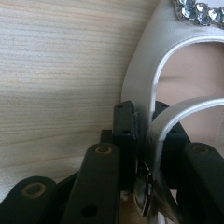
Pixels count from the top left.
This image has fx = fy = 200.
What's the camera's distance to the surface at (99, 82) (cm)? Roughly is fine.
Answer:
~13 centimeters
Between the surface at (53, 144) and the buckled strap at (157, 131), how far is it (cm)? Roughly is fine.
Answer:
~7 centimeters
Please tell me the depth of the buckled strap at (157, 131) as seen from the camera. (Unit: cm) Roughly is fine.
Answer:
~8 centimeters
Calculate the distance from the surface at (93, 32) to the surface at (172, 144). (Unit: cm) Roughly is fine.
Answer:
~9 centimeters
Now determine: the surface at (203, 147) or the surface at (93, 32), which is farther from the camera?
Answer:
the surface at (93, 32)
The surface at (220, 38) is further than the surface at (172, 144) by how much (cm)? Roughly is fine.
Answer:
~2 centimeters
